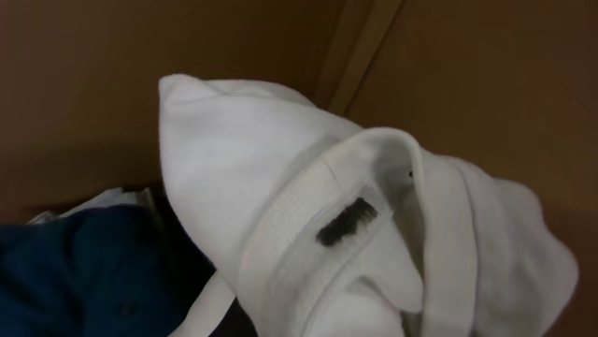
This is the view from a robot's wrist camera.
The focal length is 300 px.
Q1. Depth-wise, the point at (x=101, y=202) or the point at (x=100, y=216): which comes first?
a. the point at (x=100, y=216)
b. the point at (x=101, y=202)
A1. a.

Q2. Tell me if the point at (x=177, y=69) is nearer to the camera than 27 inches.
a. No
b. Yes
A2. b.

Q3. Let me check the distance from the point at (x=405, y=20) to the point at (x=100, y=216).
a. 29.4 inches
b. 13.3 inches
c. 19.8 inches
d. 43.7 inches
A3. b.

Q4. From where this photo was taken, how far away is the point at (x=143, y=201)?
a. 26.8 inches
b. 51.0 inches
c. 14.1 inches
d. 96.8 inches
A4. c.

Q5. Tell me the distance from the viewpoint to the point at (x=145, y=271).
a. 1.4 inches
b. 2.8 inches
c. 10.5 inches
d. 5.4 inches
A5. c.

Q6. Checking: how far is the point at (x=405, y=20) from my camera right now?
a. 5.2 inches
b. 21.3 inches
c. 10.5 inches
A6. c.

Q7. Tell me the distance between the camera and the point at (x=121, y=82).
a. 4.9 inches
b. 2.2 inches
c. 1.0 inches
d. 10.8 inches
A7. d.

Q8. Estimate the distance that separates the point at (x=145, y=271) and the point at (x=121, y=82).
a. 12.3 inches
b. 2.0 inches
c. 3.7 inches
d. 6.7 inches
A8. d.

